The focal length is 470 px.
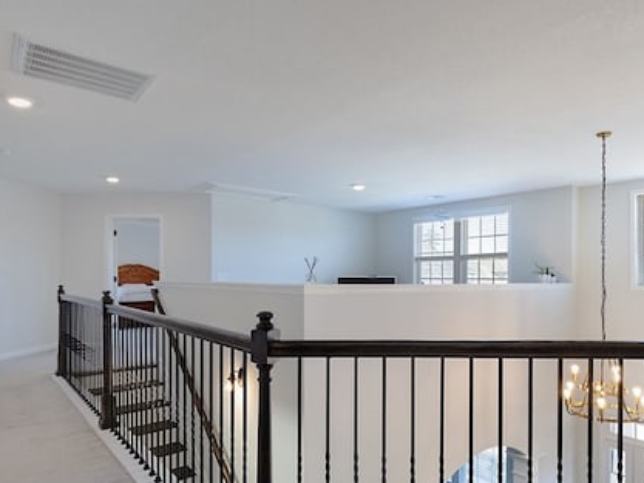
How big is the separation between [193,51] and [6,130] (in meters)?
2.37

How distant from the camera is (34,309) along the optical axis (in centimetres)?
643

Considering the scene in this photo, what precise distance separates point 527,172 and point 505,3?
11.5 ft

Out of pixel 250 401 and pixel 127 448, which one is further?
pixel 250 401

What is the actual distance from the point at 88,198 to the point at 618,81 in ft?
21.2

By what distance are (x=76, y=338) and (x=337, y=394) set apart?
2518mm

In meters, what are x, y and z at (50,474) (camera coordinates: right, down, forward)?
(-1.44, 1.25, 2.55)

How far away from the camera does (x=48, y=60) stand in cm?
268

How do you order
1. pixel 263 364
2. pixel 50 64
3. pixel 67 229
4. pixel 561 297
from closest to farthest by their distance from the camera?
1. pixel 263 364
2. pixel 50 64
3. pixel 561 297
4. pixel 67 229

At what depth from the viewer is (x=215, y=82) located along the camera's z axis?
2.95 metres

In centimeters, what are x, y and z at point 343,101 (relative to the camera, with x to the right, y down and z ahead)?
(15, -92, 320)

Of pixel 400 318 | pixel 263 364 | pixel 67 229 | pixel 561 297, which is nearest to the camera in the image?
pixel 263 364

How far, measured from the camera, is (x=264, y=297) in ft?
14.0

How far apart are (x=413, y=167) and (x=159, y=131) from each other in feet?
8.30

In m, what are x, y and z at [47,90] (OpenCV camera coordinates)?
(-1.68, -0.92, 3.12)

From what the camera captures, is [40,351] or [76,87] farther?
[40,351]

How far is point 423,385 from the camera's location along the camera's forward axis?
4248mm

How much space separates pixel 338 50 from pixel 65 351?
4033 millimetres

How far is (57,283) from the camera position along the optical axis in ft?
22.2

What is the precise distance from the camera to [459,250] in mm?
7424

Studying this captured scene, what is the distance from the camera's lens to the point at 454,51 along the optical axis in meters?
2.45

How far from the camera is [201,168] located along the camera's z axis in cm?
531

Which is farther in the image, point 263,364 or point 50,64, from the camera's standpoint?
point 50,64
